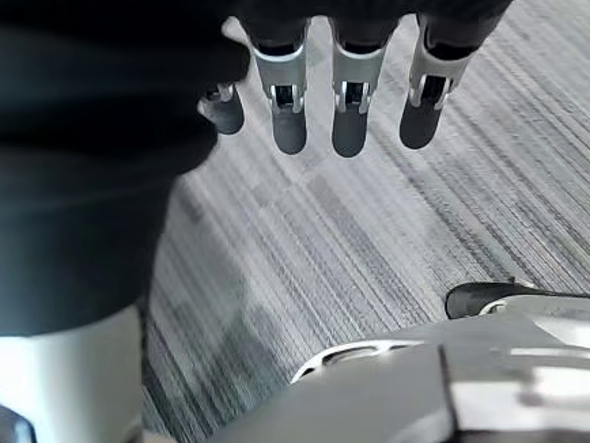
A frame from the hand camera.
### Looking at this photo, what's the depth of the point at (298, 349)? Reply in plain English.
Close to 22.6 inches.

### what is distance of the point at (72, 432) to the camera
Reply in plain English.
It's about 2.5 inches away.

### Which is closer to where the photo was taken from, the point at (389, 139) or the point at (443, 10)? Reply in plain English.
It's the point at (443, 10).

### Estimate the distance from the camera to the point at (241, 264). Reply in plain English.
It's 24.4 inches away.

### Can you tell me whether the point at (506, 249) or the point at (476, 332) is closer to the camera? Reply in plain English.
That would be the point at (476, 332).

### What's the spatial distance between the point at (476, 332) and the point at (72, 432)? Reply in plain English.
Close to 5.3 inches.

